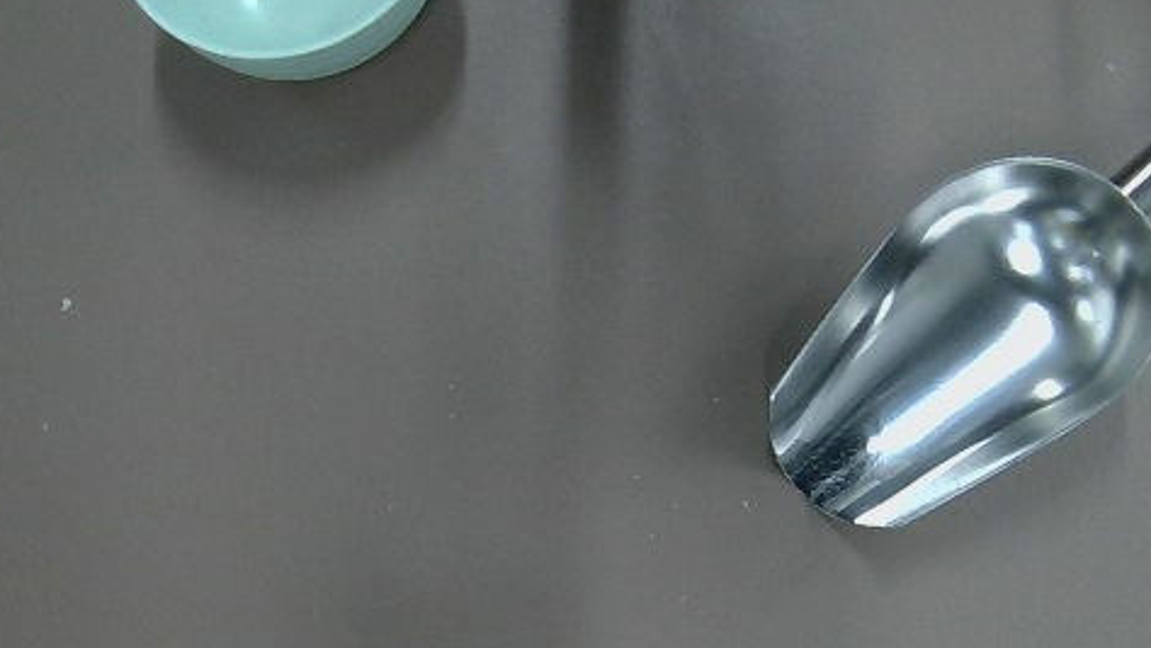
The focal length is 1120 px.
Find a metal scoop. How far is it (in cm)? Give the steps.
Pixel: (1008, 311)
Edge pixels: (1006, 160), (1138, 375)
Span in the image = √((1138 − 1006)² + (375 − 160)²) = 252 px
Actual span ≈ 9.1 cm
Distance from the camera = focal length × actual span ÷ span in the image = 1120 × 9.1 ÷ 252 = 40.4 cm
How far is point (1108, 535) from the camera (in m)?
0.425
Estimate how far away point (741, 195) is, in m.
0.456
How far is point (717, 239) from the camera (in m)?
0.454
